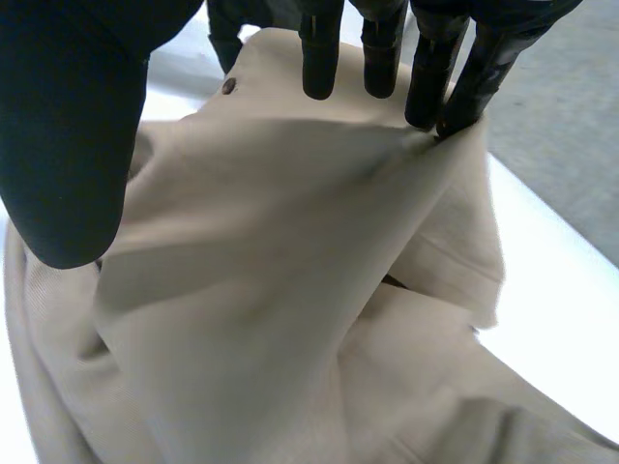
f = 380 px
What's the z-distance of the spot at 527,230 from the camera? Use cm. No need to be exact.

60 centimetres.

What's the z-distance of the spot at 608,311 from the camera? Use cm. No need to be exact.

52 centimetres.

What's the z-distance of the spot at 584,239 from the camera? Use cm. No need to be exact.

65 centimetres.

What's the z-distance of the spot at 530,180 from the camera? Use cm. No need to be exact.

72 centimetres.

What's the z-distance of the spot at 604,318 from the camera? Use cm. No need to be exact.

50 centimetres.

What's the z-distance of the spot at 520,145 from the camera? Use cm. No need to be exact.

73 centimetres.

